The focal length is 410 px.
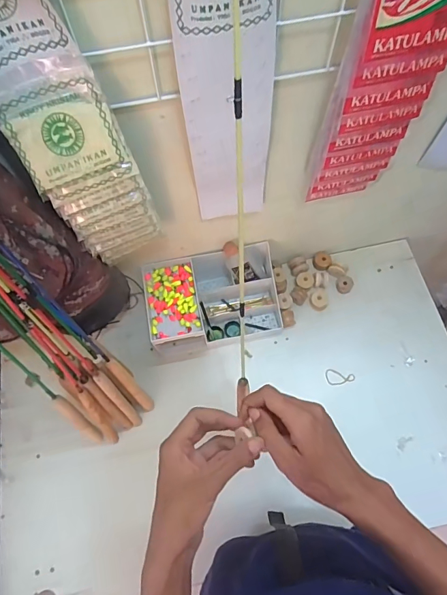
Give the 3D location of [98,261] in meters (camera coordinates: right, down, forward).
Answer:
(-0.173, -0.049, 0.566)

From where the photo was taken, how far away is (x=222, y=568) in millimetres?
484

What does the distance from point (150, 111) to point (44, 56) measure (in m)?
0.114

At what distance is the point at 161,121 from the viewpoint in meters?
0.448

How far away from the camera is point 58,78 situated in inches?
14.25

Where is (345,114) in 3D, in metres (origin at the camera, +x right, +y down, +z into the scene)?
(0.134, -0.202, 0.450)

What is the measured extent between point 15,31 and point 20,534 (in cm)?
68.9

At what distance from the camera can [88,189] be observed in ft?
1.415

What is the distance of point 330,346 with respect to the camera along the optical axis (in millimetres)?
749

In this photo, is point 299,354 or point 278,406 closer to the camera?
point 278,406

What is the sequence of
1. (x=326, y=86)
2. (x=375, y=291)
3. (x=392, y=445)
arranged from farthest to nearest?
1. (x=375, y=291)
2. (x=392, y=445)
3. (x=326, y=86)

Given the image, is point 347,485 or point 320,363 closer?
point 347,485

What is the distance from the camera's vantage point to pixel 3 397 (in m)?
0.726

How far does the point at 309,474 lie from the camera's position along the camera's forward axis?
14.81 inches

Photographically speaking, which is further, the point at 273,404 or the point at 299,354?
the point at 299,354

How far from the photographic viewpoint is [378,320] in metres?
0.759

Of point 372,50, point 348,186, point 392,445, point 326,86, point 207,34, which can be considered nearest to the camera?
point 207,34

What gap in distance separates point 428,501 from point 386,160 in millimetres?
537

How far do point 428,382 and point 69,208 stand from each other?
64.1 centimetres

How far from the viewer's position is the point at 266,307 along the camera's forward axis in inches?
30.73

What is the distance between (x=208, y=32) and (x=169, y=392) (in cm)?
58.2

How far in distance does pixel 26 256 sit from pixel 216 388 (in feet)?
1.426

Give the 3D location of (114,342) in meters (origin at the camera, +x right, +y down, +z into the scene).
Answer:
(-0.202, 0.083, 0.758)
